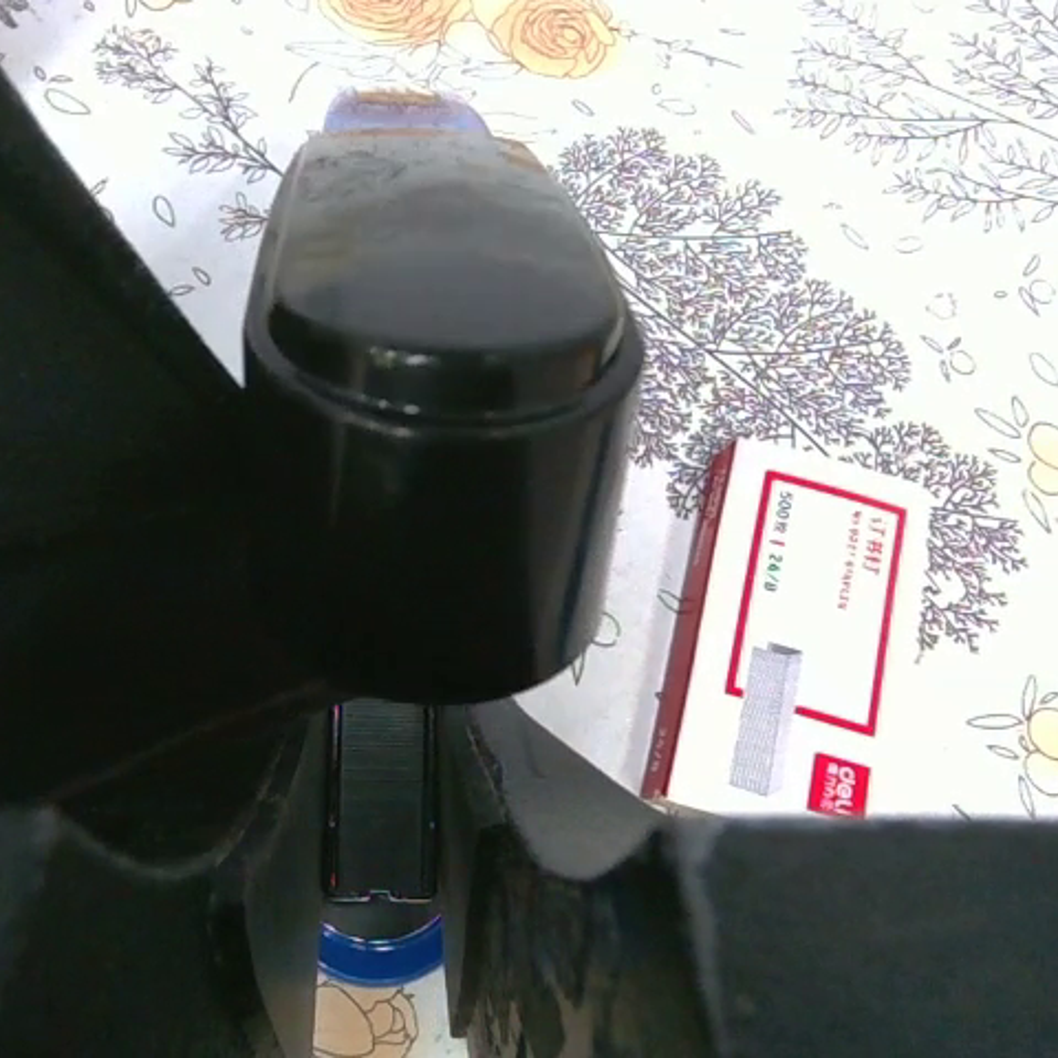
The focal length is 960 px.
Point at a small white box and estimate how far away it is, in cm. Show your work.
Pixel: (785, 706)
Edge pixels: (680, 616), (907, 663)
Span in the image = √((907 - 680)² + (663 - 616)²) = 232 px
Real span ≈ 3.9 cm
Depth = focal length · real span / span in the image = 960 · 3.9 / 232 = 16.1 cm
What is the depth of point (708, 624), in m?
0.165
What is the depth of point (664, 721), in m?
0.166
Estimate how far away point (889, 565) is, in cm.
16.9
